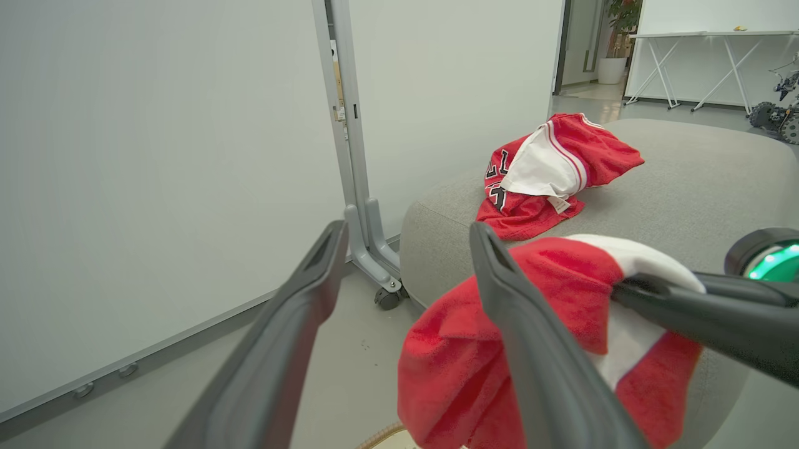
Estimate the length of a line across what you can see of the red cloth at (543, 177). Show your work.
Actual span ~ 25.2 cm
Opposite edges: (476, 218), (613, 136)
Apparent span = sqrt((613 - 476)**2 + (218 - 136)**2) = 160 px
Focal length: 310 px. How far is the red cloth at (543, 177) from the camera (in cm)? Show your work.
Distance = focal length * actual span / apparent span = 310 * 25.2 / 160 = 48.8 cm
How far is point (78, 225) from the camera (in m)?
0.51
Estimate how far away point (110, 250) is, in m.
0.55
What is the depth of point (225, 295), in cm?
71.4
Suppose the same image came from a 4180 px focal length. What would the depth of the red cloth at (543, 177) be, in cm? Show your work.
Distance = focal length * actual span / apparent span = 4180 * 25.2 / 160 = 658.4 cm
